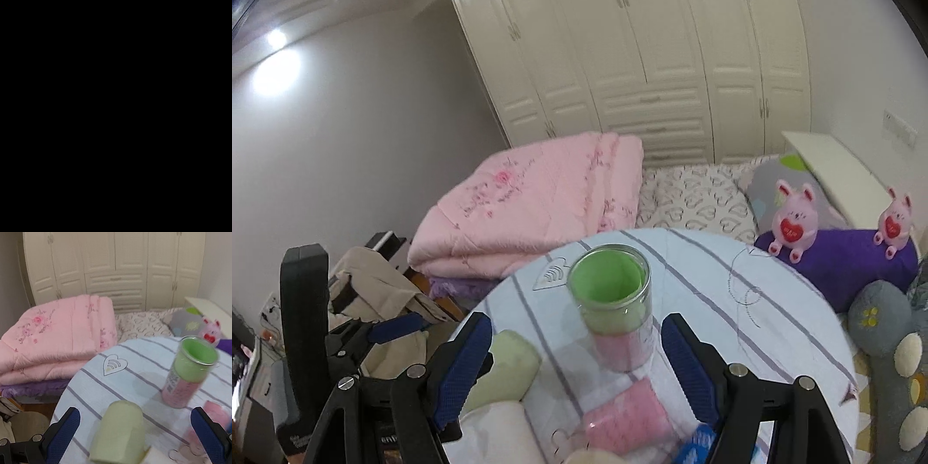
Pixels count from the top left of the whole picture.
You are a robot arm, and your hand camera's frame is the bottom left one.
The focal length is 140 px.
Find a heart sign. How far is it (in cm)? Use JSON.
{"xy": [115, 365], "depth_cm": 34.7}
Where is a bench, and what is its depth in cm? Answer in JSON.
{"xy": [97, 383], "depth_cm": 31.0}
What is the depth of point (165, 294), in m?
1.761
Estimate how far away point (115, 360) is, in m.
0.357
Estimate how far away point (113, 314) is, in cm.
111.6
